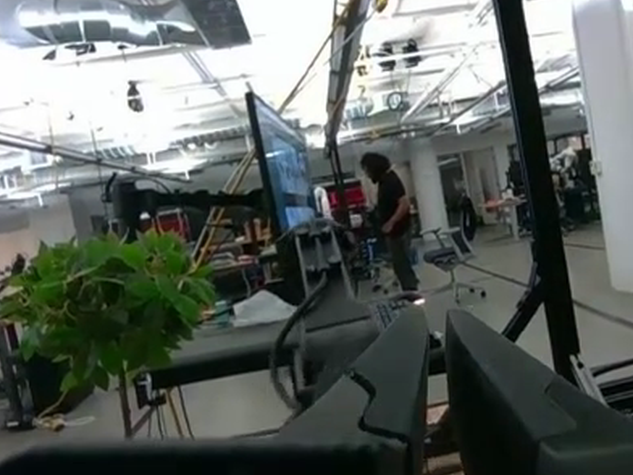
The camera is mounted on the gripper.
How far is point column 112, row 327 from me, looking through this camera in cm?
60.0 centimetres.
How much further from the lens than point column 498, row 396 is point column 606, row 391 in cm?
71.2 centimetres.
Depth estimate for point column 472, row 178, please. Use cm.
480.8 centimetres.
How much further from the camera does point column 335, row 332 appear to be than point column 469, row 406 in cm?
33.3 centimetres.
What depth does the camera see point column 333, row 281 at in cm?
48.0 centimetres.
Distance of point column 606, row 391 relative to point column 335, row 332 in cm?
60.3 centimetres.
